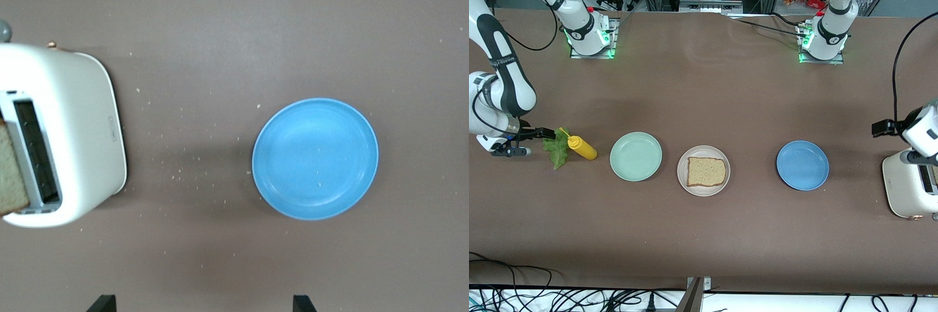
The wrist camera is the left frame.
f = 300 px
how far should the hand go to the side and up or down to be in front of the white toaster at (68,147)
0.178 m left, 0.094 m up
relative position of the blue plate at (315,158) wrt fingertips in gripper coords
0.160 m right, 0.081 m up, 0.338 m forward
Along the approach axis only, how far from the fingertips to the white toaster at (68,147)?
~0.201 m
